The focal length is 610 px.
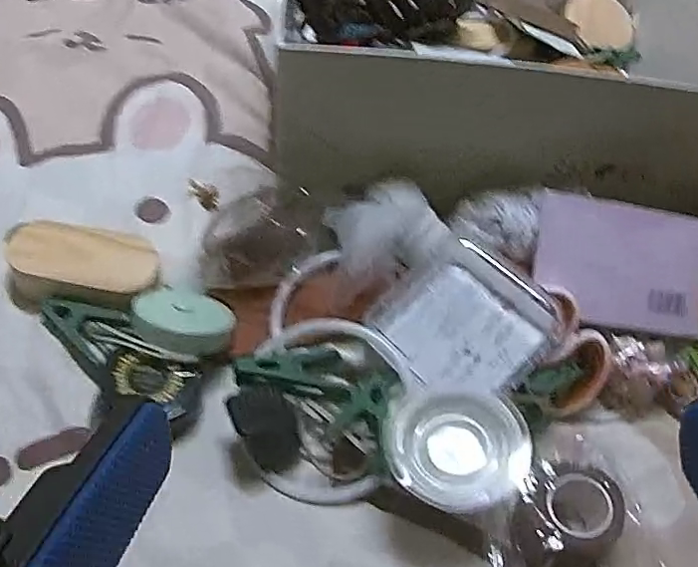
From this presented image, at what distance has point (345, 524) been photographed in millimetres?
249

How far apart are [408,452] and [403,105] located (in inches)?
6.50

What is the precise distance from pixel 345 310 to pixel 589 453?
0.141m

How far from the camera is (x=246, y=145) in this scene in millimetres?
395

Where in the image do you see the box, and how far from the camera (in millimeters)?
(527, 131), 304 millimeters

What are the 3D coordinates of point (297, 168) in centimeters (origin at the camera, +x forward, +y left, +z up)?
(32.3, 2.8, 6.1)

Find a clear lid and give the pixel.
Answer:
(462, 444)

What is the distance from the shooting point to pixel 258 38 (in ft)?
1.553

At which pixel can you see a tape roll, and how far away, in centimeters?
(577, 509), 23.1 centimeters

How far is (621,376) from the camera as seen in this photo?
28.6cm

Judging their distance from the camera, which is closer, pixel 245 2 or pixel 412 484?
pixel 412 484

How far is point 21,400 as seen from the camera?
0.863 ft

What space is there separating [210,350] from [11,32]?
1.239ft

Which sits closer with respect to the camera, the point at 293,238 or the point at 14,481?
the point at 14,481

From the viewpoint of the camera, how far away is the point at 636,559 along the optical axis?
0.238m

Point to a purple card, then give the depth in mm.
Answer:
(626, 265), 293 mm

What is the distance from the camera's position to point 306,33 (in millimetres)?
434

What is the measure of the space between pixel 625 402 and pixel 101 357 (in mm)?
261

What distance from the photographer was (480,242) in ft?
0.987

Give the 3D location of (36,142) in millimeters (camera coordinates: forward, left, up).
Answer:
(375, 218, 90)

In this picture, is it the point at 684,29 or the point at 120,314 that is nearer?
the point at 120,314
